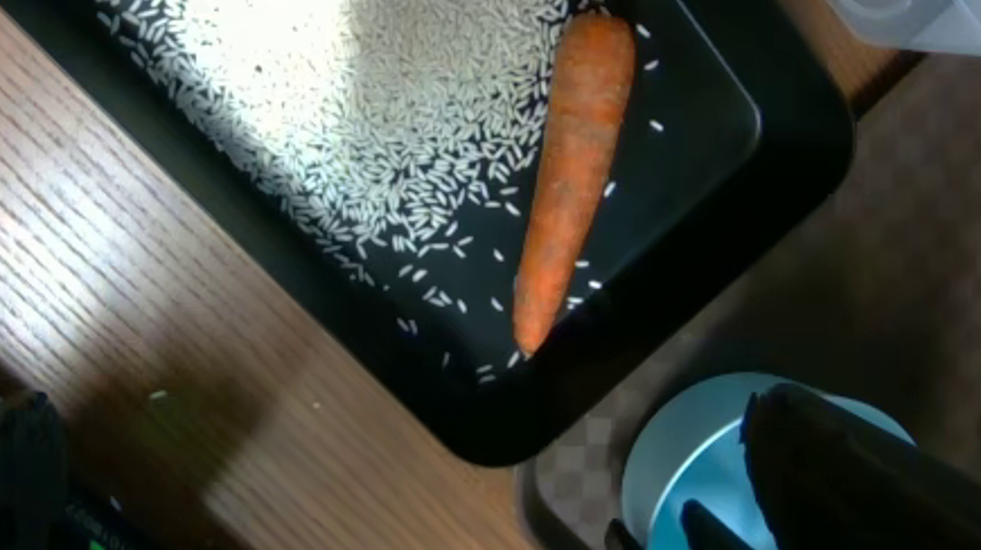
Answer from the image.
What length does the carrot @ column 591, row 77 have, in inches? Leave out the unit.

4.7

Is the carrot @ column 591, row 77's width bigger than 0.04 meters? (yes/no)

No

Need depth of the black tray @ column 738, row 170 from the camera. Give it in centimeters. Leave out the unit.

29.5

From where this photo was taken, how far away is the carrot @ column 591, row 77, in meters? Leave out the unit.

0.252

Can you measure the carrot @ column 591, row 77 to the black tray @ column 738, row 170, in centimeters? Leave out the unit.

8.9

